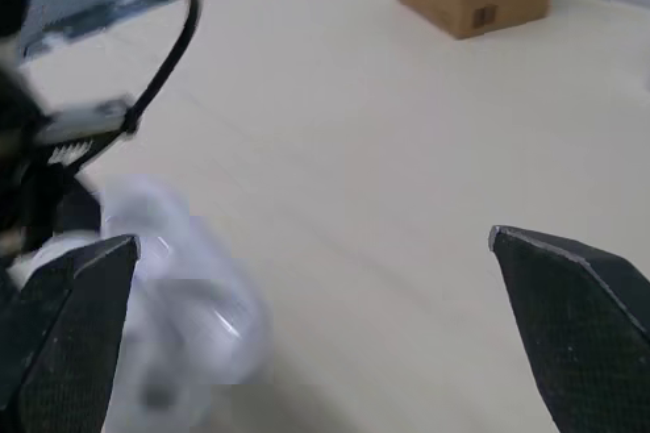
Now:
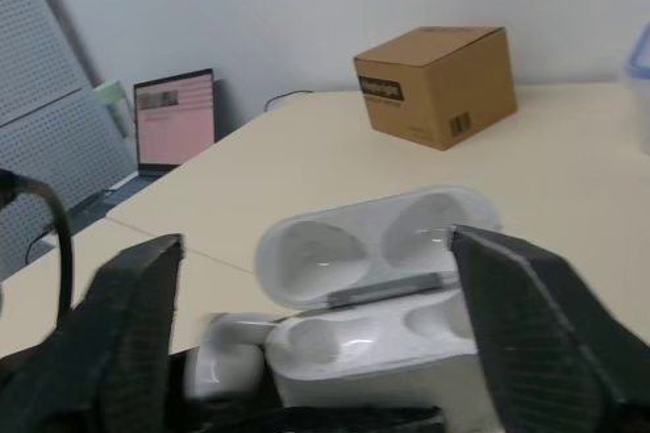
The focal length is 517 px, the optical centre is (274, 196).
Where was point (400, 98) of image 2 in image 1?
out of view
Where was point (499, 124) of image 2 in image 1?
[523, 26]
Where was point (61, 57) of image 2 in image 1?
out of view
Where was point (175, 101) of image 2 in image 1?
out of view
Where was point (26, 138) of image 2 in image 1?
out of view
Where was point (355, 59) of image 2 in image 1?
out of view
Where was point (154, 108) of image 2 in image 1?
out of view
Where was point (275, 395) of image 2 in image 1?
moved
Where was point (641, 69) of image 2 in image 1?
out of view
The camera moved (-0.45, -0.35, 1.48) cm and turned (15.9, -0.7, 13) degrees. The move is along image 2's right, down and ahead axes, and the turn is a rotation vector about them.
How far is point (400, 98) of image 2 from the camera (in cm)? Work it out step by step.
In image 1: out of view, so can't triangulate
Depth by eye ≈ 55.3 cm
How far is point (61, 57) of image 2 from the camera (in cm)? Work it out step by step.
In image 1: out of view, so can't triangulate
Depth by eye ≈ 132.3 cm
